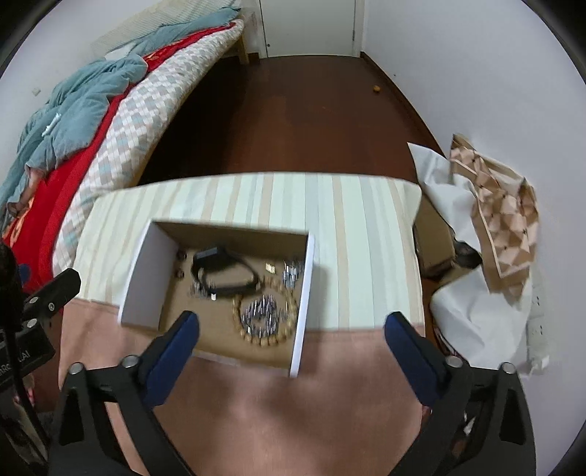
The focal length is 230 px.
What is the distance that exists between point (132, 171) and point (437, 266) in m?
0.85

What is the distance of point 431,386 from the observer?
60 mm

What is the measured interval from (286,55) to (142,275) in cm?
225.1

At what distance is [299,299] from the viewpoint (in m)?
0.24

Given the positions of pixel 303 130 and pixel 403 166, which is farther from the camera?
pixel 303 130

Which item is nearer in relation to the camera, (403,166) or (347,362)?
(347,362)

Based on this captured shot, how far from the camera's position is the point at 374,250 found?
0.26 m

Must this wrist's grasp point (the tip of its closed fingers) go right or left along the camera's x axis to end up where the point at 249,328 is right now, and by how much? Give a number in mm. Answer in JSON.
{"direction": "left", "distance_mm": 46}

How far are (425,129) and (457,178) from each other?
566 mm

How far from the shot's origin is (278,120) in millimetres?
1054

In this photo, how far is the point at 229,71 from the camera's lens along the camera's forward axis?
1.44 m

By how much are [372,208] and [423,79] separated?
3.691ft

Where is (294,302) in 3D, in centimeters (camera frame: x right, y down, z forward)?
(0.3, 5.7, 23.9)

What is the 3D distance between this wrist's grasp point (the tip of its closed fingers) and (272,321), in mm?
113

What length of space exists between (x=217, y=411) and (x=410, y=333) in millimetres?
226

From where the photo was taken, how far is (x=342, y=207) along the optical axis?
0.944ft

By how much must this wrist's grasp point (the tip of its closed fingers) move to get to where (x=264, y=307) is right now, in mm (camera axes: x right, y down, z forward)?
(-30, 27, 110)

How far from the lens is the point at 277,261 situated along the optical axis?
10.24 inches

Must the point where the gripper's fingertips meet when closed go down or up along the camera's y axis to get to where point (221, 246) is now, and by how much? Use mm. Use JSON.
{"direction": "up", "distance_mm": 39}

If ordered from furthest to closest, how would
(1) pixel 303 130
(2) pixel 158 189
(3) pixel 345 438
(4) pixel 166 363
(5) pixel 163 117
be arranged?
(1) pixel 303 130 → (5) pixel 163 117 → (2) pixel 158 189 → (3) pixel 345 438 → (4) pixel 166 363

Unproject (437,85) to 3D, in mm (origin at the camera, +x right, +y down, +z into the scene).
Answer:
(691, -777, 686)

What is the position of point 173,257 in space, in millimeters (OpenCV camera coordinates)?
(-148, 10, 257)

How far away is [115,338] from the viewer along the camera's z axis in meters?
0.23

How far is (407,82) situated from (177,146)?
54.90 inches

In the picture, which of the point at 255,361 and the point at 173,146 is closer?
the point at 255,361

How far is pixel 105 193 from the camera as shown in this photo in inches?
13.80

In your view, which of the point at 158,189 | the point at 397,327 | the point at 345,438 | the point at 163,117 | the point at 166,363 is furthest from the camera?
the point at 163,117
